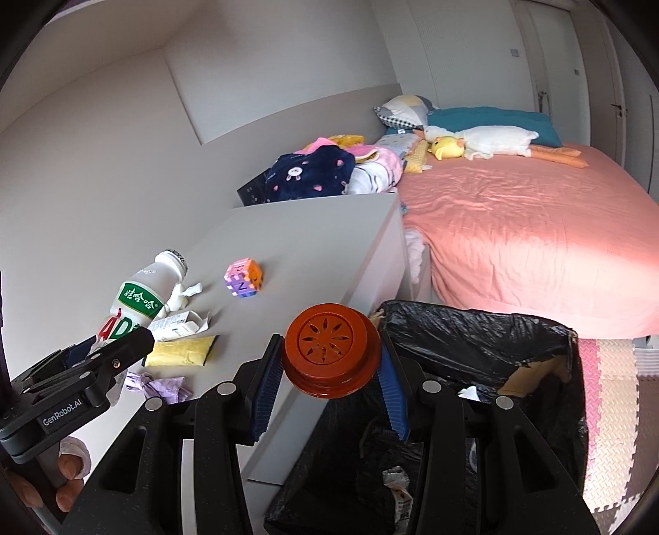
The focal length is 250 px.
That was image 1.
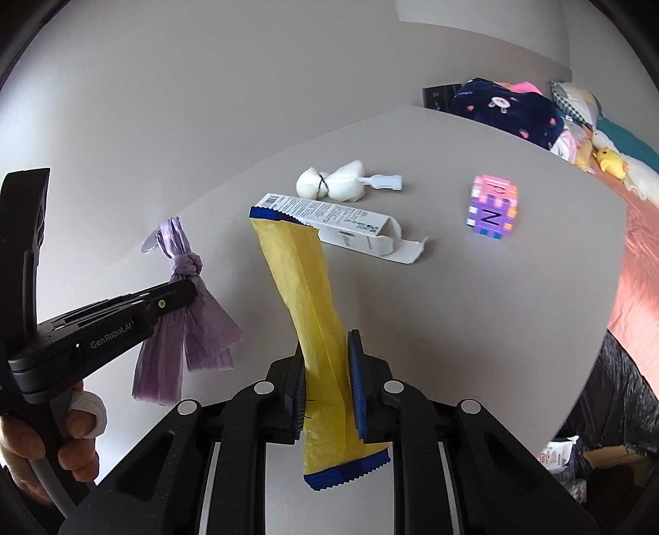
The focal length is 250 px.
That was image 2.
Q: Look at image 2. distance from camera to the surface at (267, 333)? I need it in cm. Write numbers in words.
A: Eighteen centimetres
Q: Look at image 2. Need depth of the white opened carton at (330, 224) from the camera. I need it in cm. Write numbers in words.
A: Twenty centimetres
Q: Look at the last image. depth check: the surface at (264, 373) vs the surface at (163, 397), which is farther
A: The surface at (264, 373)
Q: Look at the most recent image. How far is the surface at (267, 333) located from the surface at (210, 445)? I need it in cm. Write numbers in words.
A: Twelve centimetres
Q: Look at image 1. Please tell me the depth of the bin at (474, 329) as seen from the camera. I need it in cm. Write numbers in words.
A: Thirty-one centimetres
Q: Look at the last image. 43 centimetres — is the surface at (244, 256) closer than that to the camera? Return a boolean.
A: True
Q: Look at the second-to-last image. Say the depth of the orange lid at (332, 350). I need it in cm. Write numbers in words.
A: Ten centimetres
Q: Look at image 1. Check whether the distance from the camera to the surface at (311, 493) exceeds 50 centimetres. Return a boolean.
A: False
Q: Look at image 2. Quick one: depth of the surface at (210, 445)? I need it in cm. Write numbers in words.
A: Six centimetres
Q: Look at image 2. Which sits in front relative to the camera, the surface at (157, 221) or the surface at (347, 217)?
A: The surface at (347, 217)
